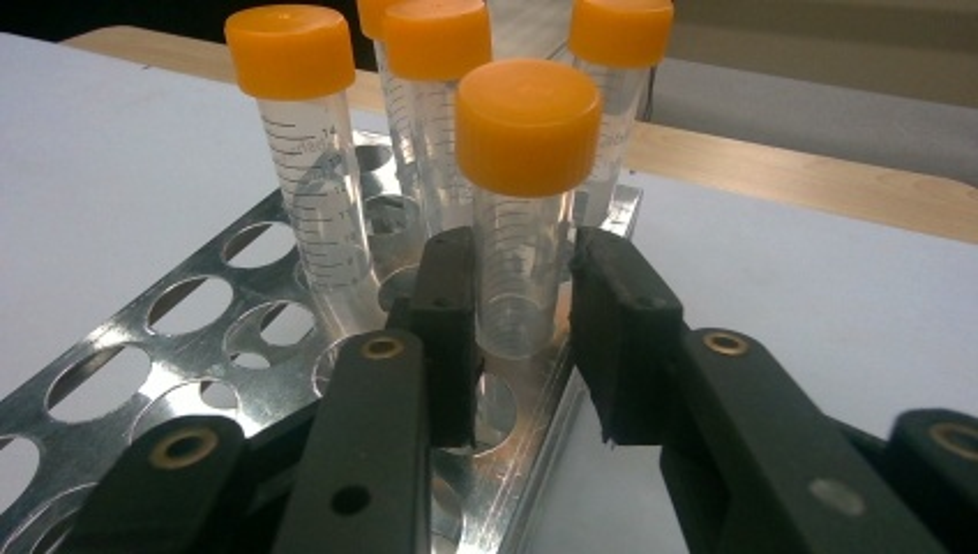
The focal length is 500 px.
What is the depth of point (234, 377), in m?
0.102
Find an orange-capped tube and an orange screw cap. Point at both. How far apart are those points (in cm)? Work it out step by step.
Orange-capped tube: pixel (287, 40), depth ≈ 8.1 cm
Orange screw cap: pixel (619, 28), depth ≈ 9.9 cm
Difference in the image plane ≈ 6.0 cm
Depth difference = 9.9 − 8.1 = 1.8 cm
Total distance = √(difference in the image plane² + depth difference²) = √(6.0² + 1.8²) = 6.3 cm
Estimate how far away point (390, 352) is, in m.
0.072
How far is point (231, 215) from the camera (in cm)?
26.2
